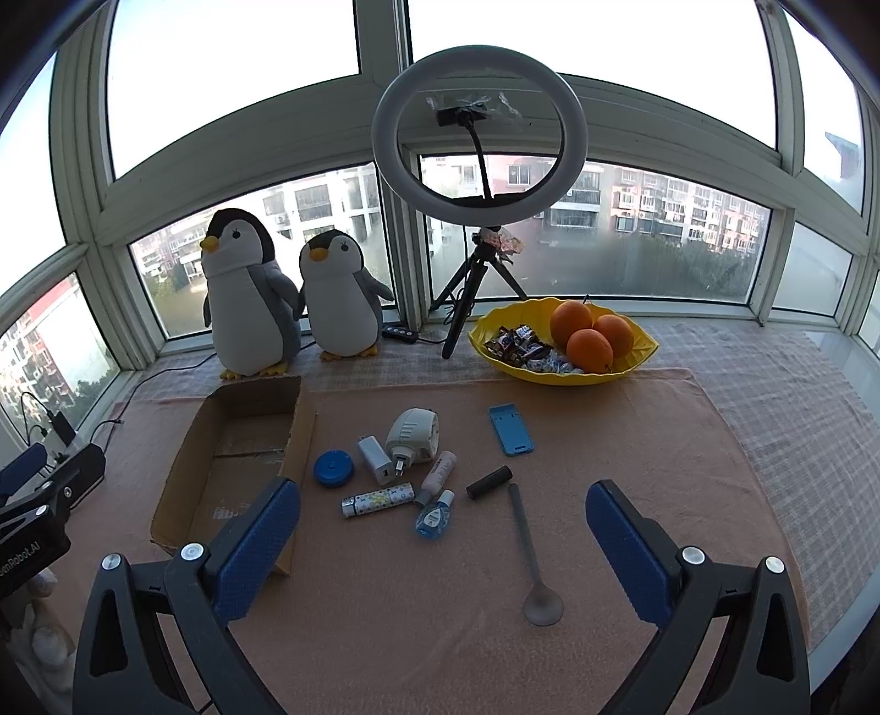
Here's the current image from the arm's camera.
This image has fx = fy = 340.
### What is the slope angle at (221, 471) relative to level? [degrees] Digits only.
2

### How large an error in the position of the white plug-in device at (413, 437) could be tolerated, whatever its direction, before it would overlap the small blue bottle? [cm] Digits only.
4.5

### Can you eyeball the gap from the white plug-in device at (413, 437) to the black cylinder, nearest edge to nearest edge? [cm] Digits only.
5.4

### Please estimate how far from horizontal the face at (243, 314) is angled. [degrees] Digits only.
79

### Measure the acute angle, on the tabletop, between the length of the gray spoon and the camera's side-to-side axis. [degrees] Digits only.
80

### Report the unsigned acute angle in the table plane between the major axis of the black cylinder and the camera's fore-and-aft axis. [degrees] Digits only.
65

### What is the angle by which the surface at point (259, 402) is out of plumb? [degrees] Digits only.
9

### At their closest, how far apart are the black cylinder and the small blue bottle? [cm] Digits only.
1.5

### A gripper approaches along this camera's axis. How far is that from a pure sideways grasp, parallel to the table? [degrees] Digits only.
36

